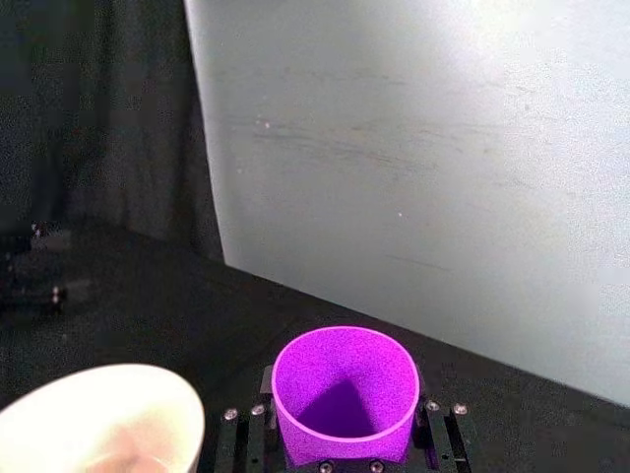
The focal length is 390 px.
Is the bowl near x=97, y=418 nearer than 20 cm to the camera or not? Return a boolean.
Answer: false
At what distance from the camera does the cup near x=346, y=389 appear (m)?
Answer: Maybe 0.166 m.
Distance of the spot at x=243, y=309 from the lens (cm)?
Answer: 49.9 cm.
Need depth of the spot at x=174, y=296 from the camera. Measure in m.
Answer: Somewhere near 0.526 m.
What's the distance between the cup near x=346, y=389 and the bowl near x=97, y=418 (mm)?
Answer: Around 218 mm.
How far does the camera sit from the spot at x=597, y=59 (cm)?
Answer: Looks like 52.6 cm.
